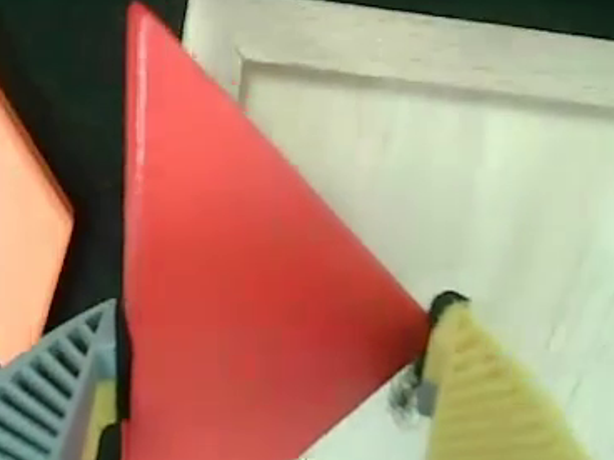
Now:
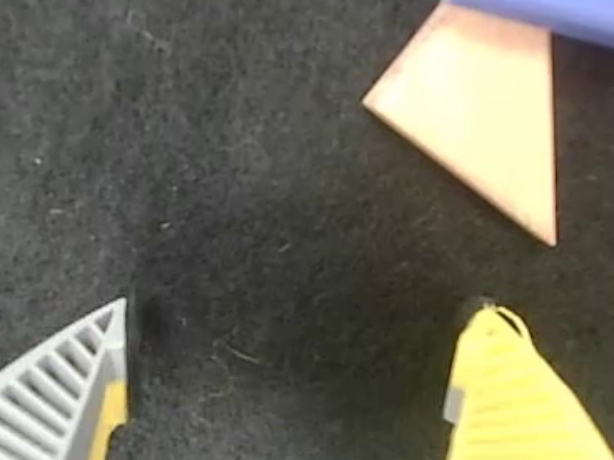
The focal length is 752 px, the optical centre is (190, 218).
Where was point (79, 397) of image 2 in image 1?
on the gripper
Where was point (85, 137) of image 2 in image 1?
out of view
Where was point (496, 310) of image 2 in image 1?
out of view
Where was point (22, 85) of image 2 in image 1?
out of view
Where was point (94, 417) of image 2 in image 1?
on the gripper
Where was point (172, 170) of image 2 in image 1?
out of view
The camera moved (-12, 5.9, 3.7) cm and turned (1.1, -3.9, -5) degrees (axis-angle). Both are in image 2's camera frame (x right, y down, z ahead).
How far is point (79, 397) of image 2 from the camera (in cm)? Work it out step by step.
Match in image 1: it moves with the camera, so can't triangulate
Depth ≈ 10.3 cm
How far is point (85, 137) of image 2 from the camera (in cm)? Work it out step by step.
Match in image 1: out of view, so can't triangulate
Depth ≈ 12.1 cm
